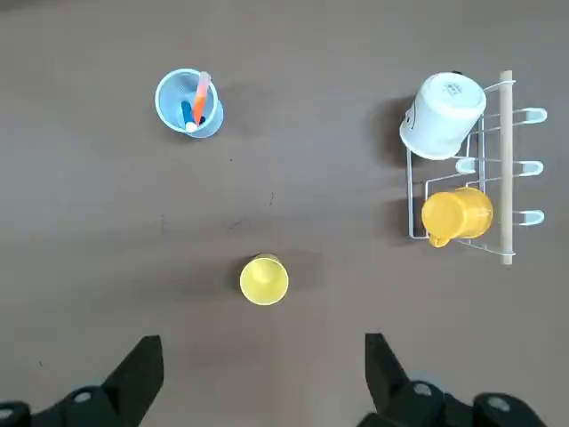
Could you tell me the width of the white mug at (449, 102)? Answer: roughly 0.086 m
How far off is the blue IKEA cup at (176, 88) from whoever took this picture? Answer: roughly 0.524 m
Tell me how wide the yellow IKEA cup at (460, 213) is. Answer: roughly 0.067 m
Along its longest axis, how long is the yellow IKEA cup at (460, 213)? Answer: roughly 0.096 m
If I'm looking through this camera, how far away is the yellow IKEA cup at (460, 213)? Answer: roughly 0.456 m
